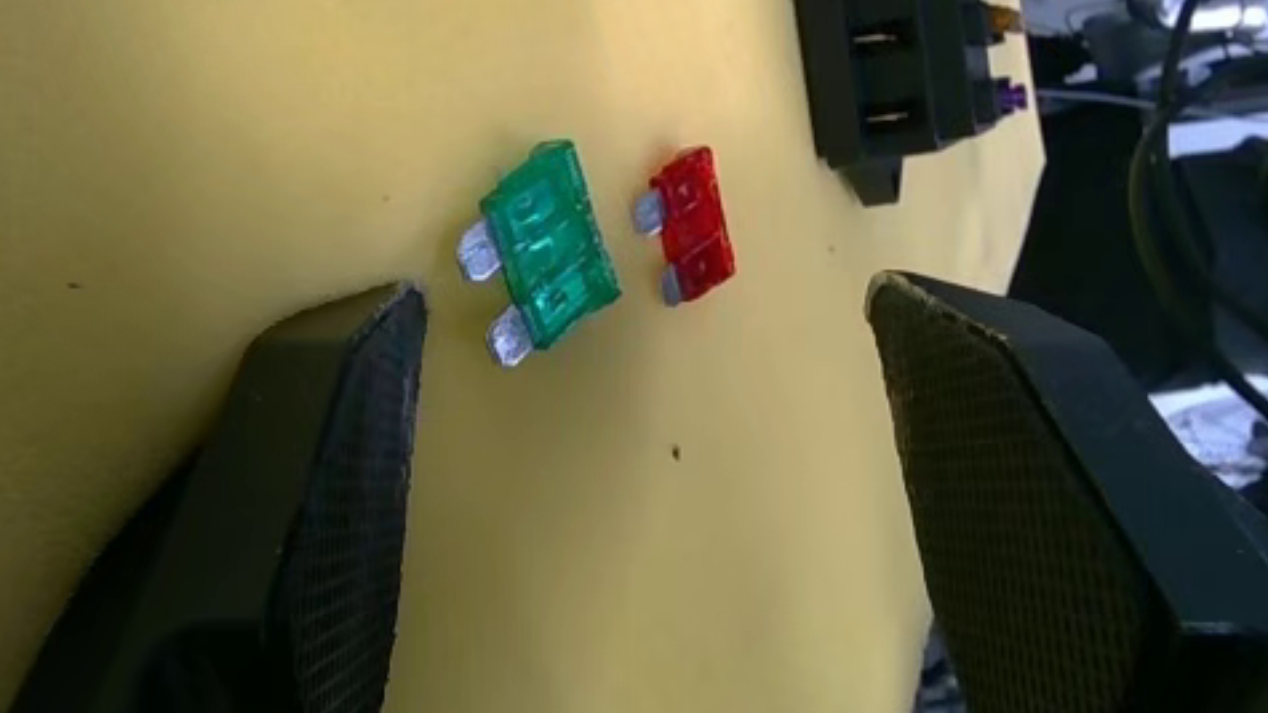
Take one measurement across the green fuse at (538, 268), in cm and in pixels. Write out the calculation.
True size ~ 1.7 cm
Edges: (505, 177), (563, 335)
Size in pixels = sqrt((563 - 505)**2 + (335 - 177)**2) = 168 px
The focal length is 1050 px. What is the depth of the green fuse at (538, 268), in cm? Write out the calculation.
Depth = focal length * true size / size in pixels = 1050 * 1.7 / 168 = 10.6 cm
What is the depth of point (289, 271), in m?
0.082
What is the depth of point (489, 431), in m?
0.100
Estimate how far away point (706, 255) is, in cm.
14.1
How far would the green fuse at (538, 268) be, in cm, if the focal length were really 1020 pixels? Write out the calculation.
Depth = focal length * true size / size in pixels = 1020 * 1.7 / 168 = 10.3 cm
